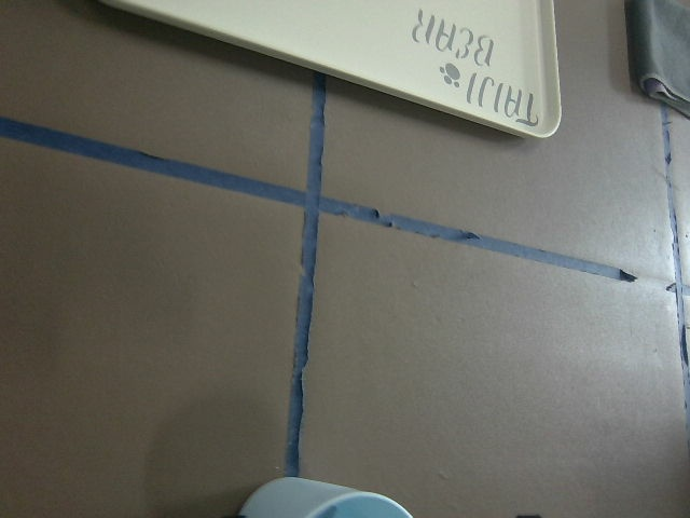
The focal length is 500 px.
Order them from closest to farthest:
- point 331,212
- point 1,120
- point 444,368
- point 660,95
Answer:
point 1,120 < point 331,212 < point 444,368 < point 660,95

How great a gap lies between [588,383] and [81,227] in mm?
385

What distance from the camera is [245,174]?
300 mm

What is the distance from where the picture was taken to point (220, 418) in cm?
27.1

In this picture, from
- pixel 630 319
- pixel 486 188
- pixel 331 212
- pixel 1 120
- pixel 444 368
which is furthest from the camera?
pixel 630 319

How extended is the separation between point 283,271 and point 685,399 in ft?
1.353

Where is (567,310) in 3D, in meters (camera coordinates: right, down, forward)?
(0.183, 0.040, 0.412)

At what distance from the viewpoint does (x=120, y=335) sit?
0.255 m

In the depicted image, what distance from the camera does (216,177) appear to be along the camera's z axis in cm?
29.2

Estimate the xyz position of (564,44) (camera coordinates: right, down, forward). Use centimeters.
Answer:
(20.6, -20.4, 47.0)

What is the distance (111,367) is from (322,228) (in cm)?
14.4

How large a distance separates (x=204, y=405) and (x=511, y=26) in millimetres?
394

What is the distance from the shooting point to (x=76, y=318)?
247mm

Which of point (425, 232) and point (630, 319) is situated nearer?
point (425, 232)

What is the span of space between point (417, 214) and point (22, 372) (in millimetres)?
252

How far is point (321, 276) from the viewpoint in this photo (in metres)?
0.313

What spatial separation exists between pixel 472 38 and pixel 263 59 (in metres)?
0.189

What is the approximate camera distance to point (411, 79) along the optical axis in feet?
1.219

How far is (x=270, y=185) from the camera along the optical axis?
307mm

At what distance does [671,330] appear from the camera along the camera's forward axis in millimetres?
476

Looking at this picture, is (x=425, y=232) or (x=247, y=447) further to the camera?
(x=425, y=232)

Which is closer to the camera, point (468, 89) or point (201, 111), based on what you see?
point (201, 111)

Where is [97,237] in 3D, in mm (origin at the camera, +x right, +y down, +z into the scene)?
(-127, -12, 257)
